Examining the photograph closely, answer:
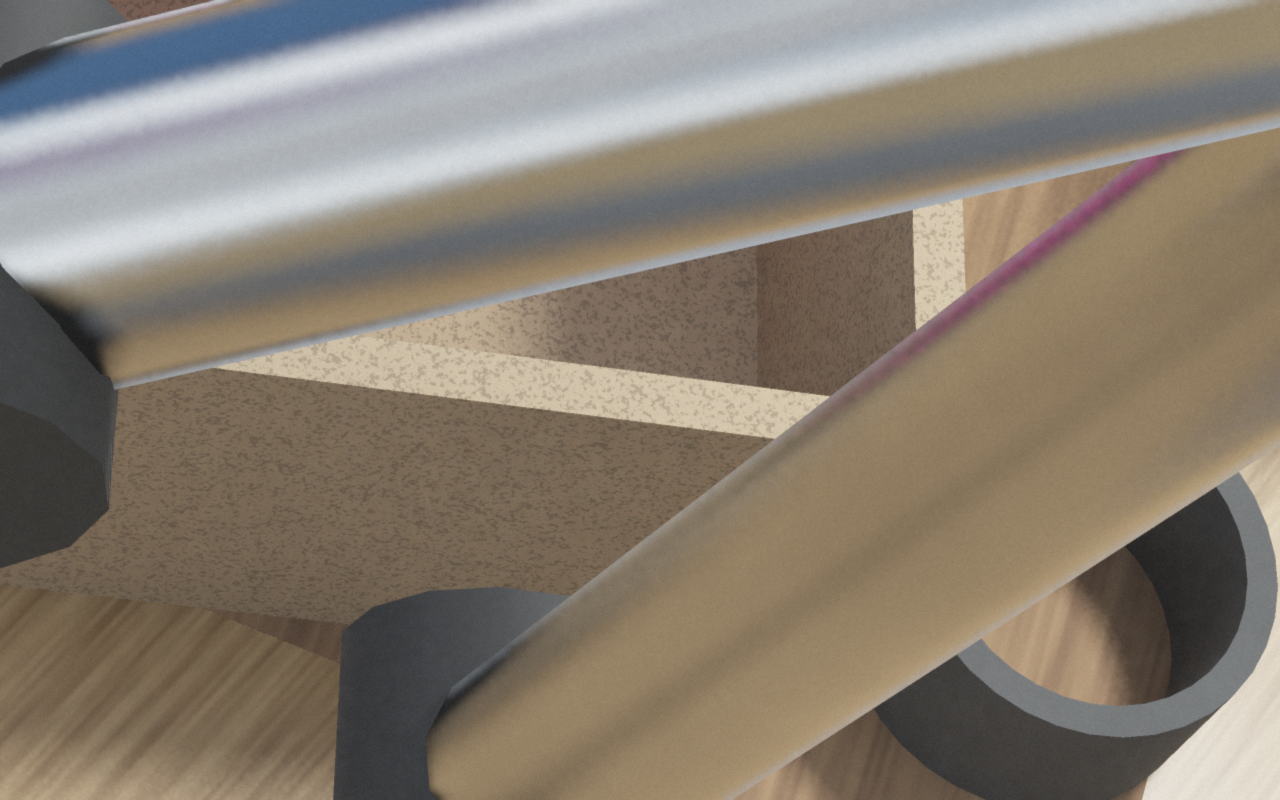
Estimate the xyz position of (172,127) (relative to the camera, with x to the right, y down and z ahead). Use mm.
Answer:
(-59, -35, 551)

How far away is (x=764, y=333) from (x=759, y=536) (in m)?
0.35

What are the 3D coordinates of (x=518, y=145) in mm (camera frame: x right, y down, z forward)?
(-15, -32, 539)

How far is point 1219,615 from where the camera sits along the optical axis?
102.6 cm

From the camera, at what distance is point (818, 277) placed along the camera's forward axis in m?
1.01

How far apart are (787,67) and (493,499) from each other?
41.6 centimetres

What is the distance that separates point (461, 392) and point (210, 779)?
5.16 inches

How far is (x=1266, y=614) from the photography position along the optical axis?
1009mm

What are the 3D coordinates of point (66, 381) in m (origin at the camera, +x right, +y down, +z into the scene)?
(-0.074, -0.002, 0.559)

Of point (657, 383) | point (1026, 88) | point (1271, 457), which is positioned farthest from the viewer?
point (1271, 457)

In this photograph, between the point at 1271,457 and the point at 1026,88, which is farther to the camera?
the point at 1271,457

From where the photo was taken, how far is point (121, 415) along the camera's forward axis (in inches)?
35.53

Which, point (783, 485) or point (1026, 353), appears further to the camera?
point (783, 485)

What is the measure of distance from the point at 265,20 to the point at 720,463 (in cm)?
37.7

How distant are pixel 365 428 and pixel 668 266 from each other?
17.0 centimetres

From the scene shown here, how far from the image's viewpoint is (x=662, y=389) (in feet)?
2.98

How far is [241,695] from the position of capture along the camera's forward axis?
98.4 centimetres

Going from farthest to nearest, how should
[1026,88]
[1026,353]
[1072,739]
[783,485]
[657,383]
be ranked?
1. [1072,739]
2. [657,383]
3. [783,485]
4. [1026,353]
5. [1026,88]

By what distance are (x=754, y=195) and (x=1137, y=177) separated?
0.333ft

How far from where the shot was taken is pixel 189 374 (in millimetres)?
885

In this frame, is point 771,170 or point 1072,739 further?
point 1072,739

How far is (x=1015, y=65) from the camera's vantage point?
0.53 metres

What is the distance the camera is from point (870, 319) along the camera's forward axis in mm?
966
